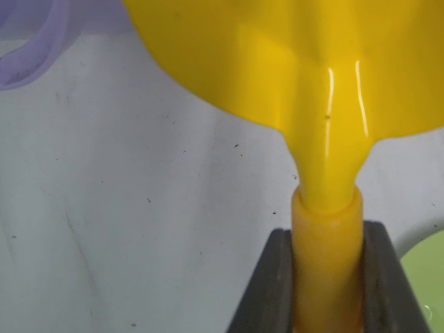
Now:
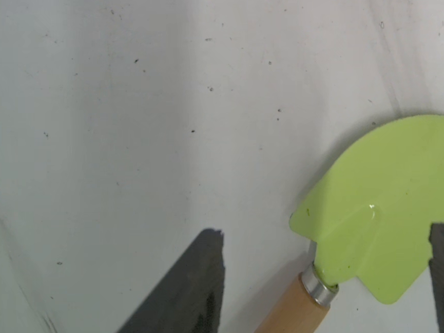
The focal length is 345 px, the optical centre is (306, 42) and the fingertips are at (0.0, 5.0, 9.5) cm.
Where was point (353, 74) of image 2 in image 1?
[420, 179]
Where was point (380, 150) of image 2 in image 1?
[442, 253]
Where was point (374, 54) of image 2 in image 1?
[439, 163]
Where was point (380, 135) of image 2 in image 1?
[441, 239]
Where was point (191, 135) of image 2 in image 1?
[272, 217]
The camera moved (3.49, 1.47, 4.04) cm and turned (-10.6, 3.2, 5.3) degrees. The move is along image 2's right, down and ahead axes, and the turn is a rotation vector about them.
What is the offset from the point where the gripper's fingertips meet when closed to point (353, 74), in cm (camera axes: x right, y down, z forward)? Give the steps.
In image 1: (420, 179)
Lens distortion: small
Without the rotation = (420, 179) rotated by (10.6, -3.2, -5.3) degrees = (402, 99)
Shift in x = 402 - 353 = 49 px
Pixels from centre = 402 - 306 = 96 px
Depth = (focal length * move right - pixels from centre * move ahead) / shift = (345 * 3.49 - 96 * 4.04) / 49 = (1204.05 - 387.84) / 49 = 816.21 / 49 = 16.7 cm
Right of the camera = (x - centre x) * depth / focal length = (353 - 306) * 16.7 / 345 = 2.3 cm
Down from the camera = (y - centre y) * depth / focal length = (74 - 42) * 16.7 / 345 = 1.5 cm
Offset = (right, down, depth) - fingertips = (2.3, 1.5, 16.7) - (0.0, 5.0, 9.5) = (2.3, -3.5, 7.2) cm
Would closing now pinch that exact spot? no
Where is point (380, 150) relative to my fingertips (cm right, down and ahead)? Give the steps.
In image 1: (442, 253)
Lens distortion: small
Without the rotation = (442, 253) rotated by (10.6, -3.2, -5.3) degrees = (424, 160)
Shift in x = 424 - 380 = 44 px
Pixels from centre = 424 - 306 = 118 px
Depth = (focal length * move right - pixels from centre * move ahead) / shift = (345 * 3.49 - 118 * 4.04) / 44 = (1204.05 - 476.72) / 44 = 727.33 / 44 = 16.5 cm
Right of the camera ~ 3.5 cm
Down from the camera ~ 4.8 cm
Offset = (right, down, depth) - fingertips = (3.5, 4.8, 16.5) - (0.0, 5.0, 9.5) = (3.5, -0.2, 7.0) cm
Would closing now pinch that exact spot? no
